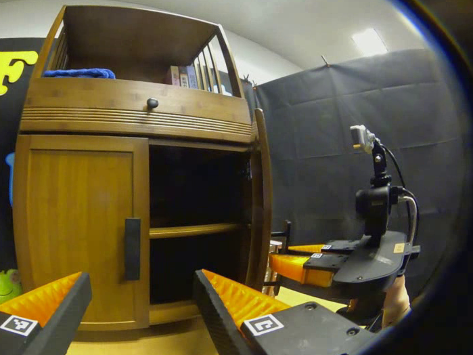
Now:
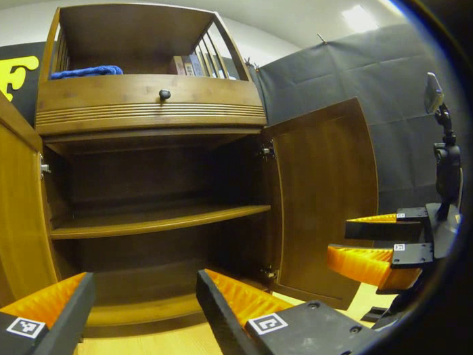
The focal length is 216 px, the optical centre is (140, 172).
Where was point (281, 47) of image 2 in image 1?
[282, 66]
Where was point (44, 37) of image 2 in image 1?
[45, 33]
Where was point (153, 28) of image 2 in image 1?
[155, 36]
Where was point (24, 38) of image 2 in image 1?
[27, 32]
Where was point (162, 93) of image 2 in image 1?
[150, 101]
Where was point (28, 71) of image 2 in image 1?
[26, 65]
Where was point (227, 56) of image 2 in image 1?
[223, 70]
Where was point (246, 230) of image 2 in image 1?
[222, 246]
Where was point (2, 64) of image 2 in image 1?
[2, 56]
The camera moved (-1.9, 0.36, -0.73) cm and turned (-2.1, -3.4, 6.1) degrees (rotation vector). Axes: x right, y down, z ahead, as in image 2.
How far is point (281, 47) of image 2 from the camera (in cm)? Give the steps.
Same point in image 1: (282, 66)
Lens distortion: too large to triangulate
Estimated depth ≈ 187.9 cm
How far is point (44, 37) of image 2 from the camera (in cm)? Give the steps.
Same point in image 1: (45, 33)
Lens distortion: too large to triangulate
Estimated depth ≈ 96.4 cm
